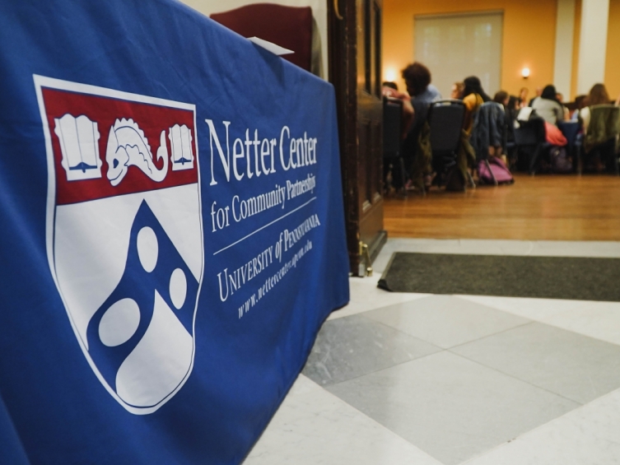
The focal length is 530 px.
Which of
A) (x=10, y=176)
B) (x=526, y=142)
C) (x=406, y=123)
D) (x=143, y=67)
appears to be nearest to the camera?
(x=10, y=176)

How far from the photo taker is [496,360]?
1.33m

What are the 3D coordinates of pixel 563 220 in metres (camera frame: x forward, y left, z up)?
(3.31, -1.60, 0.08)

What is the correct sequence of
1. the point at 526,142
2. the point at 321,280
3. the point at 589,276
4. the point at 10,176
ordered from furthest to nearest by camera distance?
the point at 526,142 → the point at 589,276 → the point at 321,280 → the point at 10,176

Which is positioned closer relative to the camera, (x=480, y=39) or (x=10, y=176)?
(x=10, y=176)

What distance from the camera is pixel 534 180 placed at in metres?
6.09

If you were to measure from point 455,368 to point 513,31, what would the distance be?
11039 millimetres

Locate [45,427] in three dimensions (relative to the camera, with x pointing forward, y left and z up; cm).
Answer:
(51, 25, -19)

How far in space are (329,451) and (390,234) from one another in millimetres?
2127

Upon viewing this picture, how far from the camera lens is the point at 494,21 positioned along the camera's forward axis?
10801 millimetres

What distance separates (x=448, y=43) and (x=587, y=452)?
11264 millimetres

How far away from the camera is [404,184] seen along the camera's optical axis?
15.8 ft

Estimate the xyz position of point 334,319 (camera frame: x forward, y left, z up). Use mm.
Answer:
(1656, -77, -273)

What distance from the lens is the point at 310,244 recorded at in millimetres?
1508

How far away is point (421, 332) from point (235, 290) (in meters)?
0.76

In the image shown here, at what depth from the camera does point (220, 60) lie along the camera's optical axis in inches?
35.9

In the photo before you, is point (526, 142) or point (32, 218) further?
point (526, 142)

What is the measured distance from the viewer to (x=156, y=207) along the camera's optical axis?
2.32ft

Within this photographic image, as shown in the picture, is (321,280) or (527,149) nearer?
(321,280)

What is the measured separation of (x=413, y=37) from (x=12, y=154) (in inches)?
458

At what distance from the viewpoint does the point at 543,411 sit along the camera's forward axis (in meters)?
1.06

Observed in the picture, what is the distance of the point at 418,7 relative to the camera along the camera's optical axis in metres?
10.9

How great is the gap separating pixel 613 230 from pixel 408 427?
245cm
